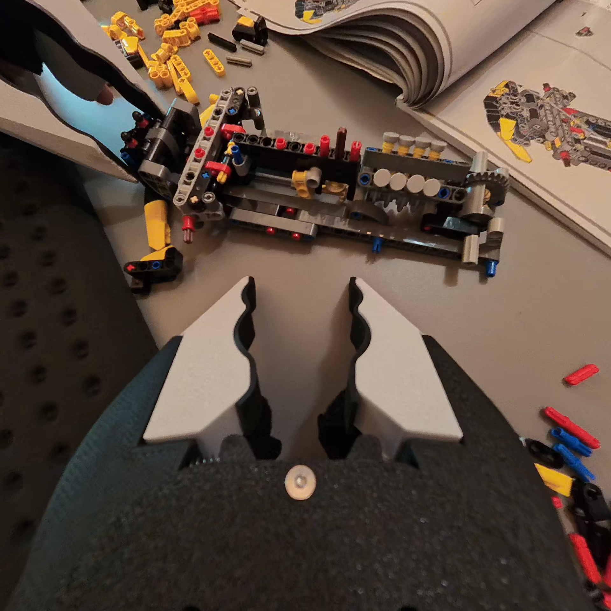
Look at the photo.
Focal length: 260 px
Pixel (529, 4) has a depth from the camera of 16 centimetres.
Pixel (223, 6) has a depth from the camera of 24 centimetres.
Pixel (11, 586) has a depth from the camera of 11 centimetres.
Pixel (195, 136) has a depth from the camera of 17 centimetres.
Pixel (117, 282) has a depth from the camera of 16 centimetres.
